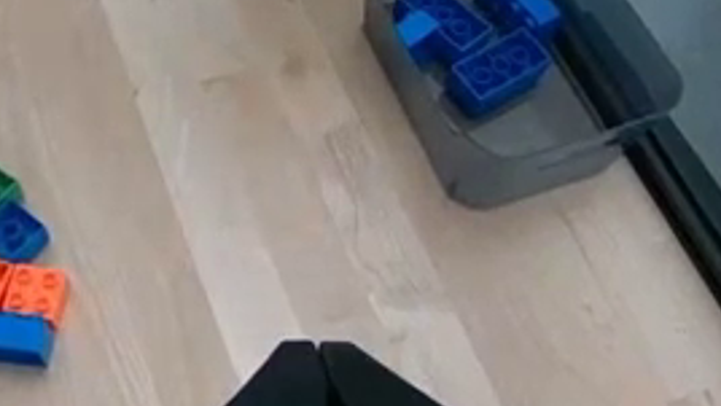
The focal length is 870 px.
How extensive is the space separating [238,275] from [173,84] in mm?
151

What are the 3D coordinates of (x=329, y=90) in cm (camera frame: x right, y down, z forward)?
(-2.4, -7.9, 61.6)

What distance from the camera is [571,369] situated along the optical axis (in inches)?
21.38

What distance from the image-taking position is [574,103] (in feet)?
2.06

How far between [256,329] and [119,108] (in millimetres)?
185

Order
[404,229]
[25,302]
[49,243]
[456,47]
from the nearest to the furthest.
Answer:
1. [25,302]
2. [49,243]
3. [404,229]
4. [456,47]

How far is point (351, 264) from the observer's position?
1.825ft

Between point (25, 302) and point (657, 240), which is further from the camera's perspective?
point (657, 240)

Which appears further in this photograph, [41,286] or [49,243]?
[49,243]

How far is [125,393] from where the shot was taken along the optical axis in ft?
1.63

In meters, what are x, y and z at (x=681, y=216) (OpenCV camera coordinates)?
(0.203, 0.009, 0.592)

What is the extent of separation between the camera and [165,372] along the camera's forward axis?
507 mm

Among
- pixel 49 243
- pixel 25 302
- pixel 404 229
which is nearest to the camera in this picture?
pixel 25 302

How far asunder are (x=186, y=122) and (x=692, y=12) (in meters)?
1.46

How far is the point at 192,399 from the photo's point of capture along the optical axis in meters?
0.50

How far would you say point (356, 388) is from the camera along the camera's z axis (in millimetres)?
90

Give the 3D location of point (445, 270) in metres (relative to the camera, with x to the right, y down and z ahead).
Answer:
(0.051, 0.043, 0.563)

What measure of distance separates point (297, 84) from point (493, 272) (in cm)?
18.6

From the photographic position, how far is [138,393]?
49.8 centimetres

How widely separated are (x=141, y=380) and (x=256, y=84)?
0.733 ft

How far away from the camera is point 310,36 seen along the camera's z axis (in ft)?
2.09

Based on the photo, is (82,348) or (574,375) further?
(574,375)

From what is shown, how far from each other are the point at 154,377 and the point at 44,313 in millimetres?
75
